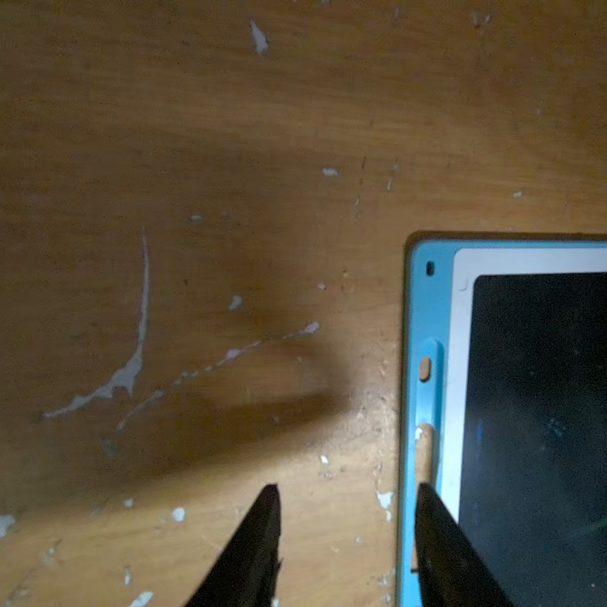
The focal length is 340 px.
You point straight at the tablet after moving 8.2cm right and 1.8cm up.
